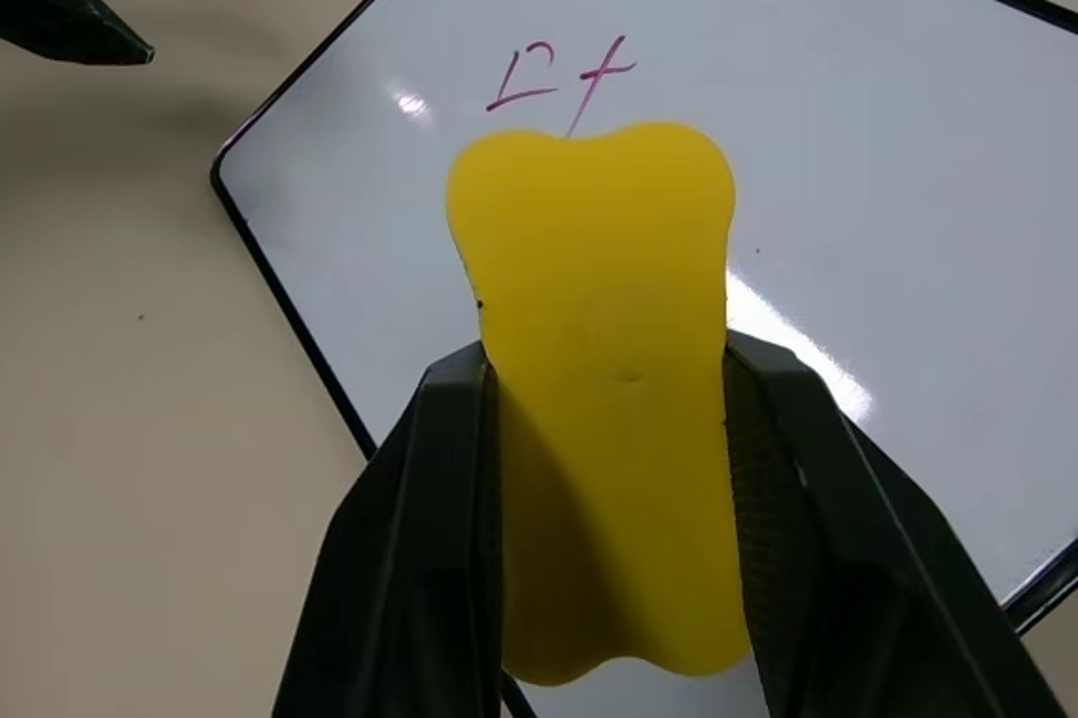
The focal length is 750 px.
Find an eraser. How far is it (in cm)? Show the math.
Pixel: (600, 429)
Opposite edges: (587, 138), (617, 658)
Span in the image = √((617 - 587)² + (658 - 138)²) = 521 px
Actual span ≈ 6.2 cm
Depth = focal length · actual span / span in the image = 750 · 6.2 / 521 = 8.9 cm
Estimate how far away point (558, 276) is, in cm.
9.0
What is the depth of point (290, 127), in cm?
28.2
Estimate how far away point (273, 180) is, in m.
0.275
